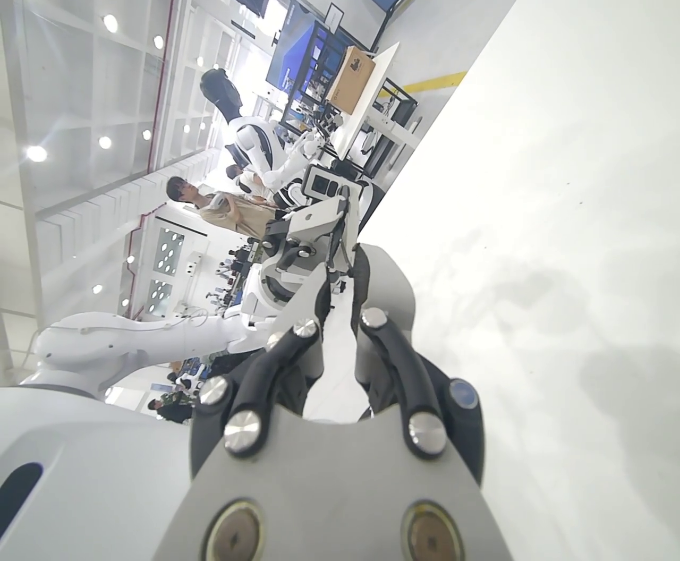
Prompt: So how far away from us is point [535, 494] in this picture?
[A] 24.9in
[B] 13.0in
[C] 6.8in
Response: C

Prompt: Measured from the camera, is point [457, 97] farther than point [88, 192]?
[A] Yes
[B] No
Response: B

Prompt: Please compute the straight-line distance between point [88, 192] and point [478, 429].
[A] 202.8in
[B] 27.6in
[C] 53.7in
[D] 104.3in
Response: A

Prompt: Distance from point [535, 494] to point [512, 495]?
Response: 0.7in.

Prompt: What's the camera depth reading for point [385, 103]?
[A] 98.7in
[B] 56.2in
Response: A

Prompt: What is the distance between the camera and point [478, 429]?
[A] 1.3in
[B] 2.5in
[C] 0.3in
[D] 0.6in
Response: B

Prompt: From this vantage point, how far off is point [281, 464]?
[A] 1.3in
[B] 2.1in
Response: B

